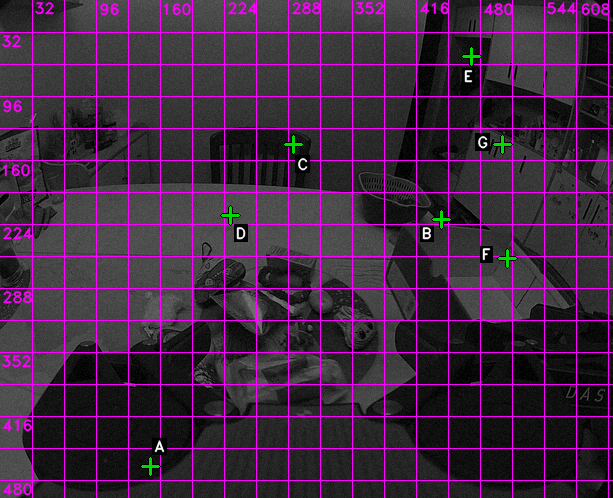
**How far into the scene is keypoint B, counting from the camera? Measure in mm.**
Roughly 2558 millimeters

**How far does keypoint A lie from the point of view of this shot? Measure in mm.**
Roughly 37 millimeters

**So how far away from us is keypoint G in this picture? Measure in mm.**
Roughly 1837 millimeters

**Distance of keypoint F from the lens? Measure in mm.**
Roughly 493 millimeters

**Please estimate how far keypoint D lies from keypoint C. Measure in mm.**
Roughly 766 millimeters

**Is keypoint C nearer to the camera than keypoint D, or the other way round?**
Keypoint D

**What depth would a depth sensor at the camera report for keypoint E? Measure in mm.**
Roughly 2203 millimeters

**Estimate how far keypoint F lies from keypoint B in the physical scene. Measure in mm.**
Roughly 2284 millimeters

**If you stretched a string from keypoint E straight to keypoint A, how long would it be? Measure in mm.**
Roughly 3656 millimeters

